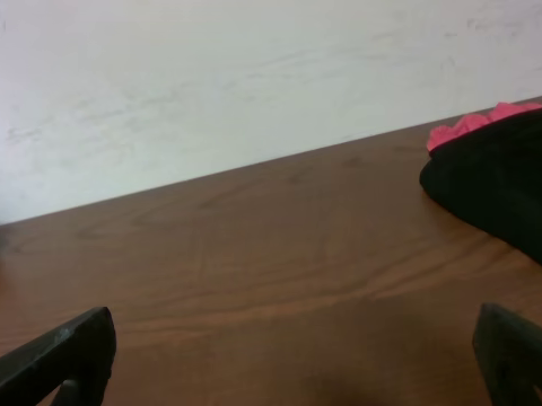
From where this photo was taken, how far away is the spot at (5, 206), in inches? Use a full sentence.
The distance from the camera to the spot at (5, 206) is 25.6 in.
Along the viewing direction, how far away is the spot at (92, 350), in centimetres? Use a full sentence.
The spot at (92, 350) appears at a camera distance of 8.9 cm.
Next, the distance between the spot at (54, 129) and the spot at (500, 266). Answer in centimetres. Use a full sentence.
The actual distance between the spot at (54, 129) and the spot at (500, 266) is close to 61.9 cm.
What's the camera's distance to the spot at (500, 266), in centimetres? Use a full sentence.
The distance between the lens and the spot at (500, 266) is 30.3 cm.
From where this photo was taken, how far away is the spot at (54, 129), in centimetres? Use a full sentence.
The range from the camera to the spot at (54, 129) is 57.8 cm.
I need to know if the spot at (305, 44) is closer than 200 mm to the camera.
No.
